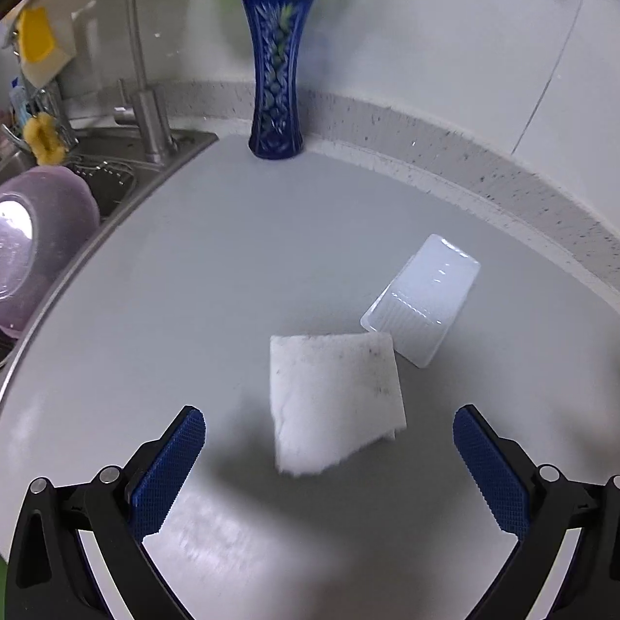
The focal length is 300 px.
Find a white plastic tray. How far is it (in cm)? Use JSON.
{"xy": [421, 299], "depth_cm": 16.1}
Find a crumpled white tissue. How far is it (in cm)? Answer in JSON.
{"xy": [334, 401], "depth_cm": 14.6}
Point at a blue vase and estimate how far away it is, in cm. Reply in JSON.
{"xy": [275, 89], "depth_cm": 19.7}
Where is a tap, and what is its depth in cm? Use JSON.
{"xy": [147, 118], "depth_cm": 21.3}
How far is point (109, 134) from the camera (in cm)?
29.9
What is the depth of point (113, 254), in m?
0.20
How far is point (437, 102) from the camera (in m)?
0.21
